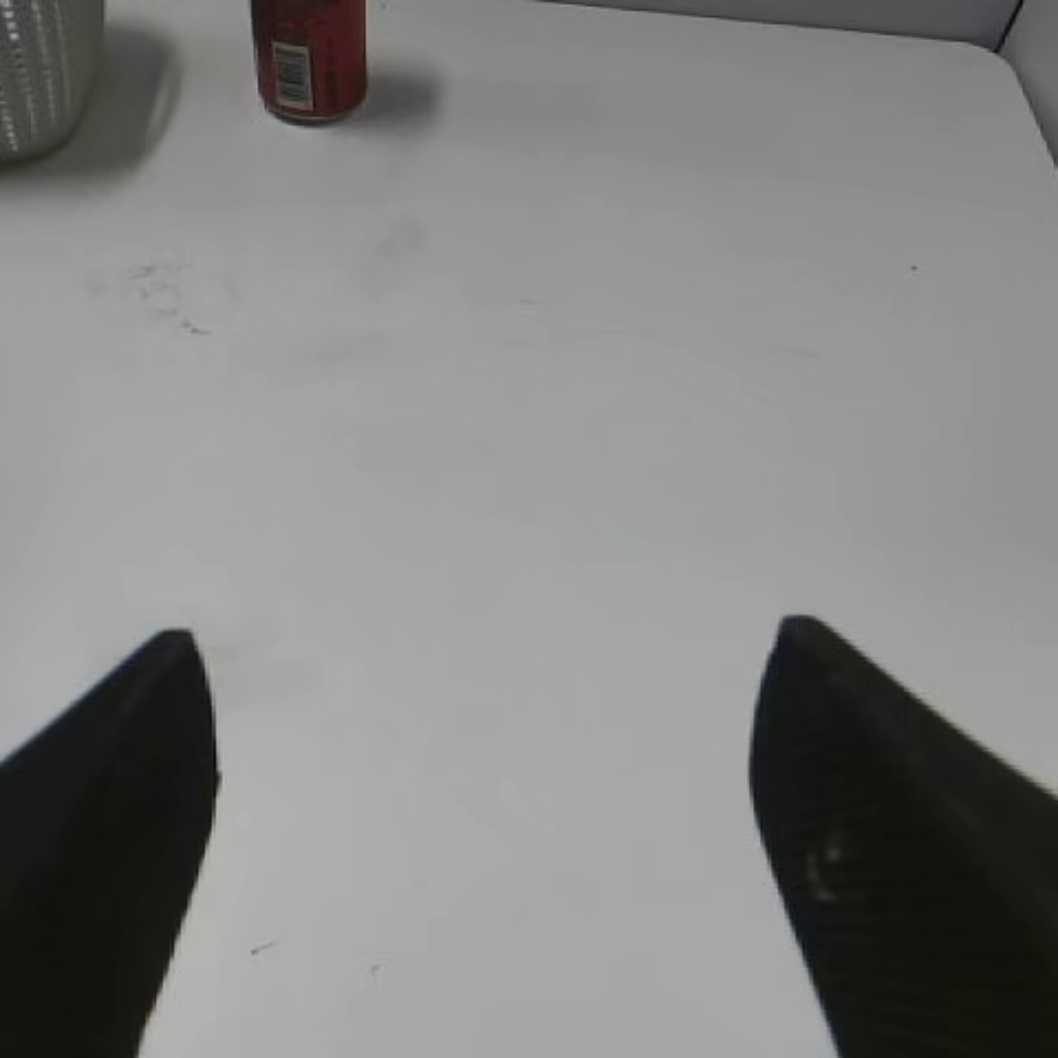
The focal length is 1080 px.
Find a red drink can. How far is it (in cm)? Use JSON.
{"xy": [309, 42], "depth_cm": 50.3}
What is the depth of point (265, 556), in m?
0.381
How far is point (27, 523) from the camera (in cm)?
38.2
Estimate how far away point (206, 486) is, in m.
0.398
